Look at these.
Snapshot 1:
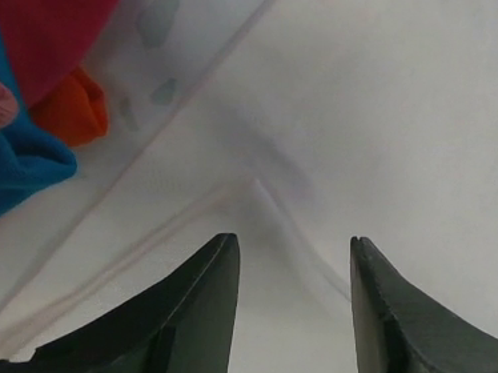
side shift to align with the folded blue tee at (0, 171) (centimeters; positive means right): -4.8
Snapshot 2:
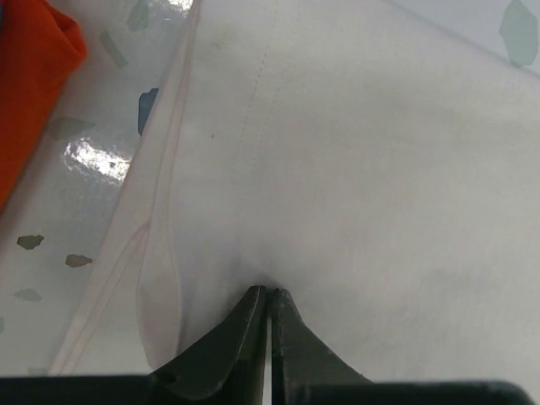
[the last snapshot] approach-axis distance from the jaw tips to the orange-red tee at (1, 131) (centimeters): 1.1
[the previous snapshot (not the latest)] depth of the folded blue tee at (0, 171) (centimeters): 9.0
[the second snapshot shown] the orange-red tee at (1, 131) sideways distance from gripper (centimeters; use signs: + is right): -6.9
